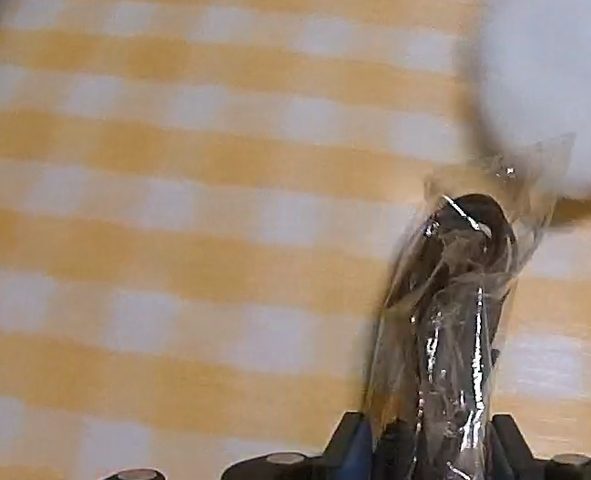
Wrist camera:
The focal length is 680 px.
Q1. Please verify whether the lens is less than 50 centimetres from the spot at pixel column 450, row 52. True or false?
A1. True

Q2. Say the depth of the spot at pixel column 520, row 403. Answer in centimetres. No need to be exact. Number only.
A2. 18

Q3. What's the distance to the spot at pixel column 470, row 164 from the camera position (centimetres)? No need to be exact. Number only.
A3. 22

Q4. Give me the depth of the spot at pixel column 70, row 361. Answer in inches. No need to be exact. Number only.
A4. 8

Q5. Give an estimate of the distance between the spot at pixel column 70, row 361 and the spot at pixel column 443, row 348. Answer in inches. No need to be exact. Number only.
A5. 4

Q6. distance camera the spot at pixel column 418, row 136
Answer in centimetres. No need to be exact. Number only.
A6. 23

